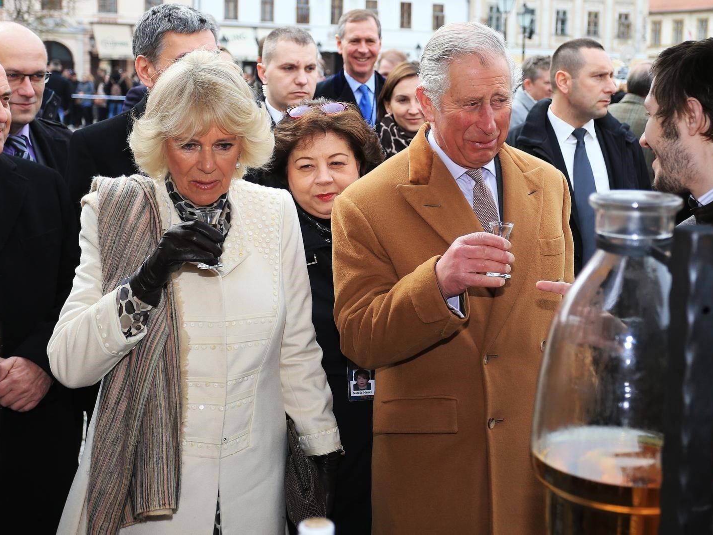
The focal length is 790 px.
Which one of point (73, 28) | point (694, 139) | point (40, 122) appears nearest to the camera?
point (694, 139)

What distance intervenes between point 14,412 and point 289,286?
1.27 meters

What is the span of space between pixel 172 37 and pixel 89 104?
19301mm

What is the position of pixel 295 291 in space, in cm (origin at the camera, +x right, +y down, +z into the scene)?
(-21, 8, 277)

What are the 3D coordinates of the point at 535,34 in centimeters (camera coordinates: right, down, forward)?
(1190, -1543, 5285)

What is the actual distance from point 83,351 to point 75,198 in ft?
5.45

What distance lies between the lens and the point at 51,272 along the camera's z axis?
10.5 feet

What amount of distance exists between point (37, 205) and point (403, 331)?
1736 mm

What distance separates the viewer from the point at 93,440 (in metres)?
2.43

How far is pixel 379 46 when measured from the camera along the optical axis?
7.31m

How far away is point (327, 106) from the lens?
354 centimetres

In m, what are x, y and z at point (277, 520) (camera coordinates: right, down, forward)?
(-0.27, 0.85, 2.67)

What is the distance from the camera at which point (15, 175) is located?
324 cm

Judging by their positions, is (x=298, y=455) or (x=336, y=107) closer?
(x=298, y=455)

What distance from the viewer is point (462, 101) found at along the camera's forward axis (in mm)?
2671

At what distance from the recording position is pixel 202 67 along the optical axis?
2663mm

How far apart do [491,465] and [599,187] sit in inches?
138

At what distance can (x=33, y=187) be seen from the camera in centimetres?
326

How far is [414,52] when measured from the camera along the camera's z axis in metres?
51.4

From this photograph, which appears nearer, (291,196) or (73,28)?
(291,196)

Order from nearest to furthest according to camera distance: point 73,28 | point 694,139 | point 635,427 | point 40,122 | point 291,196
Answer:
point 635,427
point 694,139
point 291,196
point 40,122
point 73,28

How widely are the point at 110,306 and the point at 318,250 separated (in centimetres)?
118

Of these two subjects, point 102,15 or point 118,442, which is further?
point 102,15
